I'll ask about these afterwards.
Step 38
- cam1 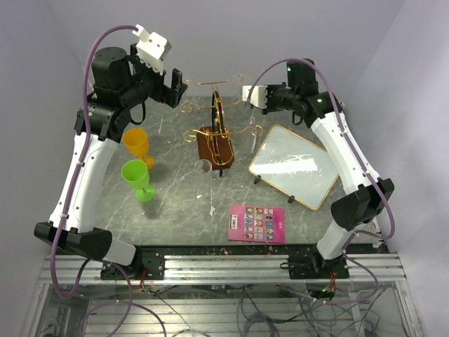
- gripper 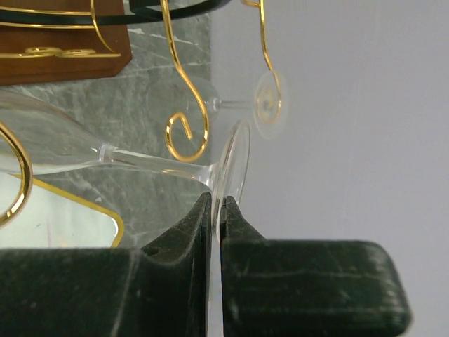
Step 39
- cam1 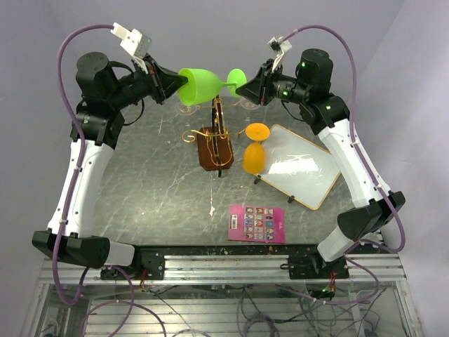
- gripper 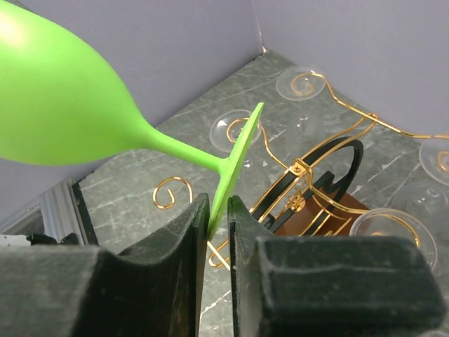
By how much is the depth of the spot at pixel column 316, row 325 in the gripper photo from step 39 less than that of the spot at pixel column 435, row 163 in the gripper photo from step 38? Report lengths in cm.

32.0cm

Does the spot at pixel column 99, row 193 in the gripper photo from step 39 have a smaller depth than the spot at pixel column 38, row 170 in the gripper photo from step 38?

No

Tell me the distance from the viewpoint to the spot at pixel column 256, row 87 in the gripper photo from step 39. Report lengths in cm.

78.9cm

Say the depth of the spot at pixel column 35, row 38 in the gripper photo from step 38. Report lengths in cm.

32.5cm

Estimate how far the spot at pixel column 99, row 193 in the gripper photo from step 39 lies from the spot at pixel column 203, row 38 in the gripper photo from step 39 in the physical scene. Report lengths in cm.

50.9cm

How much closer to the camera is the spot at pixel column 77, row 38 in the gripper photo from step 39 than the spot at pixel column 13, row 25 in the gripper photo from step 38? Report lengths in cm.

15.2cm

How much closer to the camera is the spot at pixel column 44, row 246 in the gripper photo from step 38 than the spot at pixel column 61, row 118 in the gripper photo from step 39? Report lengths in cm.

10.0cm

